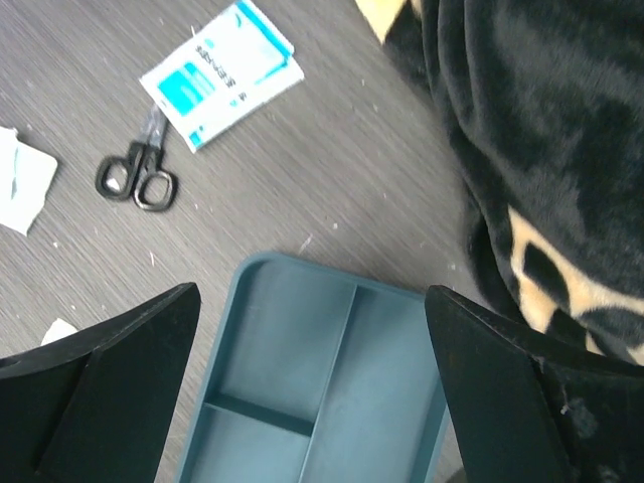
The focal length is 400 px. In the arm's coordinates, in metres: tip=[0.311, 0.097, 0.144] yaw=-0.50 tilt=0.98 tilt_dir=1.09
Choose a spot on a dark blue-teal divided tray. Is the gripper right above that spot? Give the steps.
Dark blue-teal divided tray: at (323, 391)
Where the gripper would land: (319, 290)
Gap right in the picture: about 0.003 m
Gap up in the picture: about -0.071 m
Picture right, in the arm's axes = (cos(yaw), sin(yaw)) = (cos(-0.50), sin(-0.50)) = (0.878, -0.479)
Picture up, in the arm's axes = (-sin(yaw), cos(yaw)) = (0.479, 0.878)
Move = gap right * picture right + gap up * picture up = 0.003 * (0.878, -0.479) + (-0.071) * (0.479, 0.878) = (-0.031, -0.064) m
New position = tip + move = (0.311, 0.097) + (-0.031, -0.064) = (0.280, 0.033) m
Distance to move = sqrt((-0.031)^2 + (-0.064)^2) = 0.071 m
Lined up (within 0.02 m)? 0.071 >= 0.02, so no
